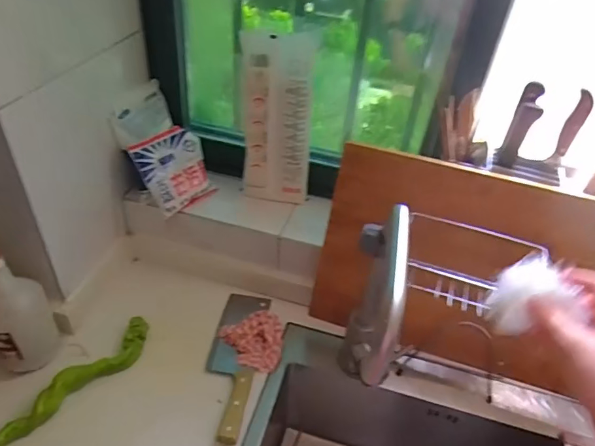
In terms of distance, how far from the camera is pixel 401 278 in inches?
17.57

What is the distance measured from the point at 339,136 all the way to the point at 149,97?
0.382 meters

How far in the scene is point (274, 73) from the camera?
0.739m

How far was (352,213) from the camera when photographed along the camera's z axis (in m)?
0.707

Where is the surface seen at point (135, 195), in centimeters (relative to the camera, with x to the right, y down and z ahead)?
(-29.9, -5.0, 85.6)

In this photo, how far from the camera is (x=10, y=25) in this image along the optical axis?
0.533 metres

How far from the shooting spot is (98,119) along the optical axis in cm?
73.3

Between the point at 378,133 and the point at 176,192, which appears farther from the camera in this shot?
the point at 378,133

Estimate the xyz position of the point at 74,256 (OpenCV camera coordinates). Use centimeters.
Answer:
(-36.0, 5.3, 75.3)

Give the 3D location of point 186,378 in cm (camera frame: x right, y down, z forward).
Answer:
(-19.1, 26.7, 80.0)

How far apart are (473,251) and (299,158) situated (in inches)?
13.08

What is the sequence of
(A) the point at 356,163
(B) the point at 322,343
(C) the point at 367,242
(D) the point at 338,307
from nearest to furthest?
(C) the point at 367,242, (A) the point at 356,163, (D) the point at 338,307, (B) the point at 322,343

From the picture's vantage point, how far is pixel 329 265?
73.5cm

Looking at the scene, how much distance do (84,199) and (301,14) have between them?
1.650ft

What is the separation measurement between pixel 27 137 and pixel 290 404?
0.669 meters

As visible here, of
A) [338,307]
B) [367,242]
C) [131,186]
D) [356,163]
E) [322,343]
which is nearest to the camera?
[367,242]

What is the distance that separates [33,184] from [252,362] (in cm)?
41.9

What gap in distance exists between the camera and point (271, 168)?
2.707ft

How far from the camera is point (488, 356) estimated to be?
70.2cm

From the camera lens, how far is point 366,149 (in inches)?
26.17

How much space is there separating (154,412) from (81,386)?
0.128 meters

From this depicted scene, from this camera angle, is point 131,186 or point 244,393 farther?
point 131,186
